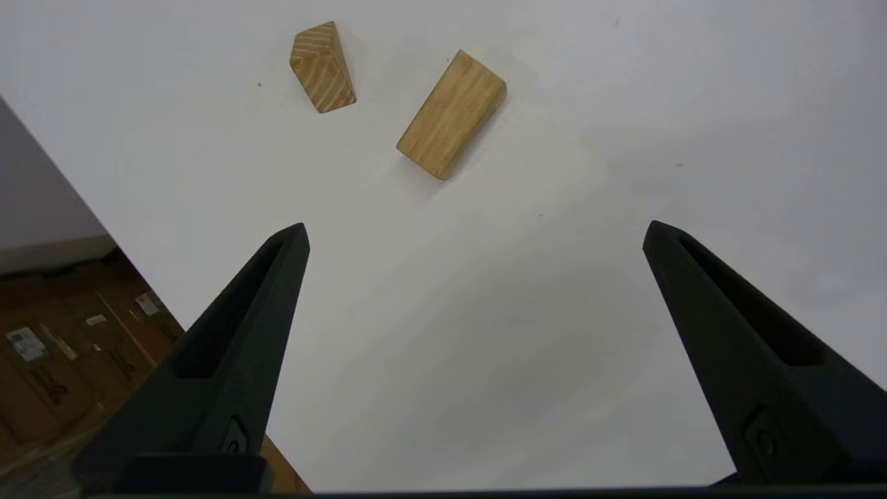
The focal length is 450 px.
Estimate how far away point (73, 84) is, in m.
0.29
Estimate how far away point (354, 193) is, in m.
0.27
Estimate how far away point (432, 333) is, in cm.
27.9
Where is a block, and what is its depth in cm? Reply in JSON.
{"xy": [466, 95], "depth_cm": 22.5}
